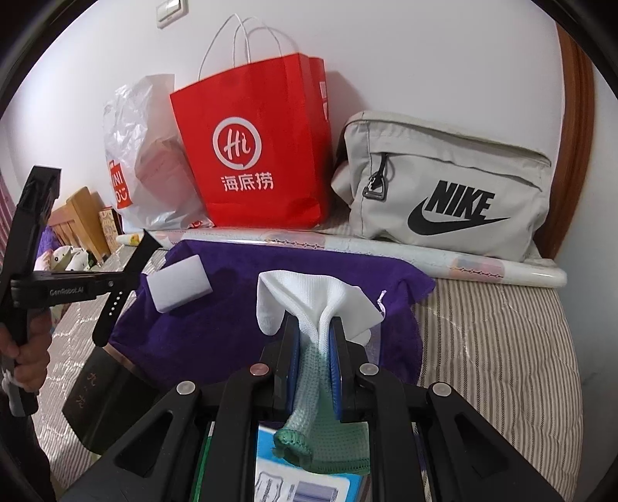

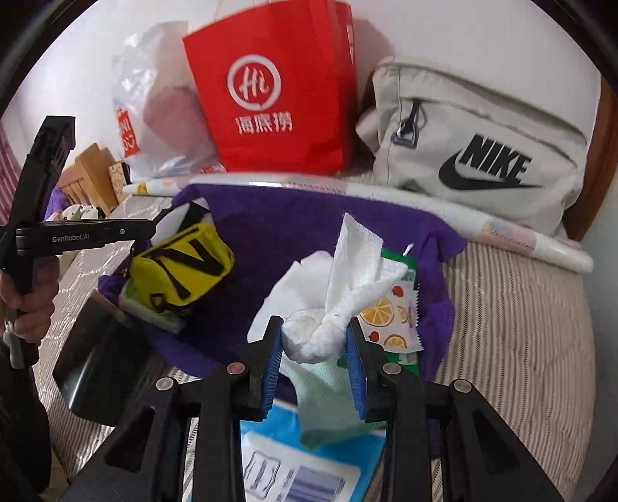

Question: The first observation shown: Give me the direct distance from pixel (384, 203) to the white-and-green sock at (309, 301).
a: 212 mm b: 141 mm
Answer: a

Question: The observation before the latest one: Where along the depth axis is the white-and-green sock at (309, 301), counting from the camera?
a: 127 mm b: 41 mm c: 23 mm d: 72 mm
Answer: a

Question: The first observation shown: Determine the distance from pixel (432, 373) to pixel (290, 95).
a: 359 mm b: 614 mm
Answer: a

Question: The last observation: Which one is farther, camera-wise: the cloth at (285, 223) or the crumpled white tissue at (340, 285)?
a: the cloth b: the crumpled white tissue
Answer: a

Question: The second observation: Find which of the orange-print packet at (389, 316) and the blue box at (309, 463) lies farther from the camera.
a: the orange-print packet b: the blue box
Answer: a

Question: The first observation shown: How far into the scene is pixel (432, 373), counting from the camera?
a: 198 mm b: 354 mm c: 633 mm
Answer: a

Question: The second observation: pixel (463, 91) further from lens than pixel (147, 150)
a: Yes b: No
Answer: b

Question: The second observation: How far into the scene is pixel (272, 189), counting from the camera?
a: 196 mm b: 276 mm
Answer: b

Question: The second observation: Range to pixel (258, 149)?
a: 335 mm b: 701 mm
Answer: a

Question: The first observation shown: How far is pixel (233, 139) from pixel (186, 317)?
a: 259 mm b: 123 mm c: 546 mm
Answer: a

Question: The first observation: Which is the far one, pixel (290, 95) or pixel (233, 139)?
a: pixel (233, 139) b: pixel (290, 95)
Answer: a

